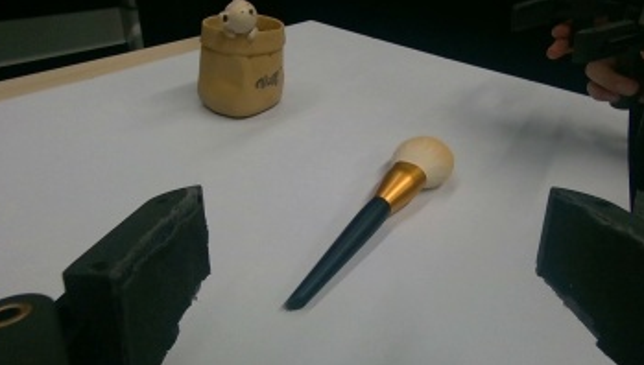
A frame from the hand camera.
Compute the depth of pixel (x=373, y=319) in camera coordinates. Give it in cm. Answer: Roughly 21.2 centimeters
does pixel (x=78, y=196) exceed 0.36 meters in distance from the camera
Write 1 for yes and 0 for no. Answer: 0
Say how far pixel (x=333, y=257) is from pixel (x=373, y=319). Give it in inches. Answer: Roughly 1.6 inches
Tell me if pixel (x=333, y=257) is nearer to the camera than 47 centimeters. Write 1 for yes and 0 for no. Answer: 1
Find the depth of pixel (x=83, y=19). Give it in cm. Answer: Roughly 168.2 centimeters
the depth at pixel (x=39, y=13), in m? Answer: Roughly 1.565 meters
